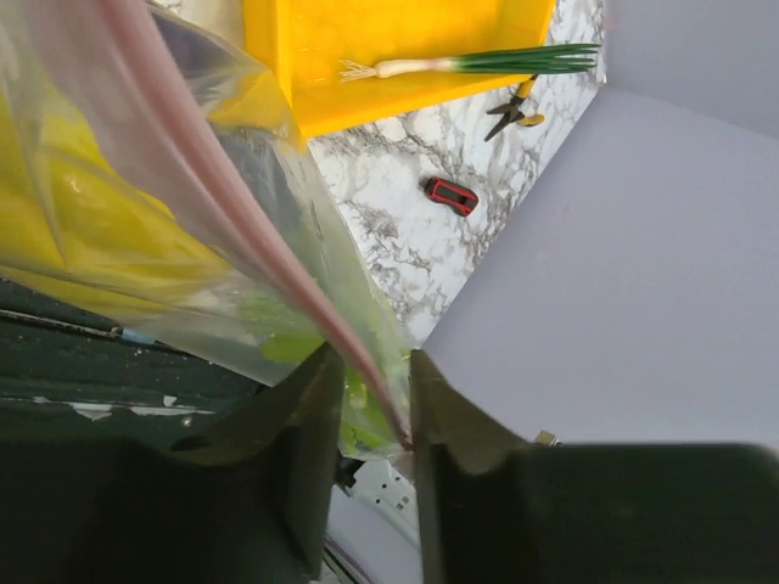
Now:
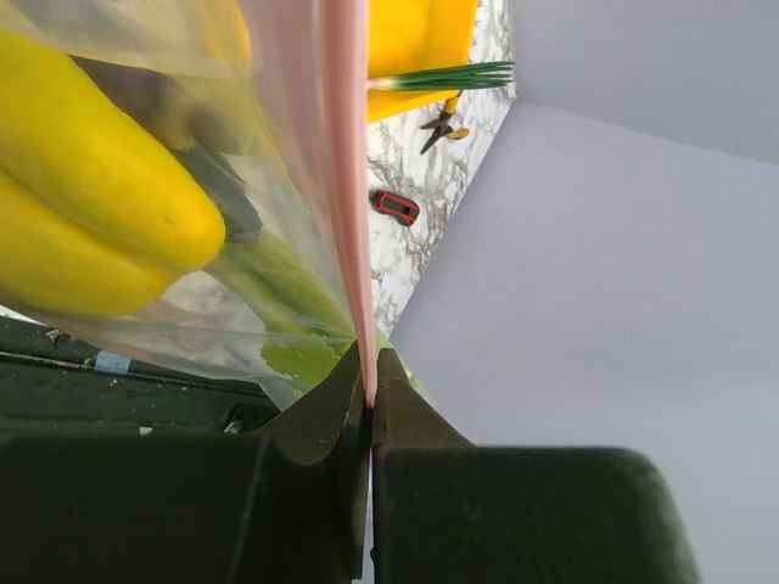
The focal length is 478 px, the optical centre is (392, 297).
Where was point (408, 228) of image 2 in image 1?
[464, 218]
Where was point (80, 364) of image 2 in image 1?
[108, 331]
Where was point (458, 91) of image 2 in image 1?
[531, 76]
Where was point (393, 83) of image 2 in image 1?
[455, 64]
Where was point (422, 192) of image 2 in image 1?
[484, 181]
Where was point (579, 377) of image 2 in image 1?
[633, 398]
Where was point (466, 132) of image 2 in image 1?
[541, 118]
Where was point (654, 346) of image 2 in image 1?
[725, 376]
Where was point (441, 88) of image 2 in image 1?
[511, 71]
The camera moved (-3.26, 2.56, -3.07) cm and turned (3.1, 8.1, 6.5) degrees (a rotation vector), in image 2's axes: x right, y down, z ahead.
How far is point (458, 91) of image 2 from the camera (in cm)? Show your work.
Same point in image 1: (531, 76)
Lens distortion: small
Without the rotation = (531, 76) rotated by (-3.1, -8.1, -6.5) degrees = (435, 102)
Disparity in x = 435 - 458 = -23 px
Pixels from centre = 435 - 392 = 43 px
Depth = (focal length * move right - pixels from centre * move ahead) / disparity = (478 * (-3.26) - 43 * (-3.07)) / (-23) = (-1558.28 - (-132.01)) / (-23) = -1426.27 / (-23) = 62.0 cm
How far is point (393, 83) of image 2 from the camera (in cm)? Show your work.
Same point in image 1: (455, 64)
Lens distortion: small
Without the rotation = (455, 64) rotated by (-3.1, -8.1, -6.5) degrees = (362, 95)
Disparity in x = 362 - 393 = -31 px
Pixels from centre = 362 - 392 = -30 px
Depth = (focal length * move right - pixels from centre * move ahead) / disparity = (478 * (-3.26) - (-30) * (-3.07)) / (-31) = (-1558.28 - 92.1) / (-31) = -1650.38 / (-31) = 53.2 cm
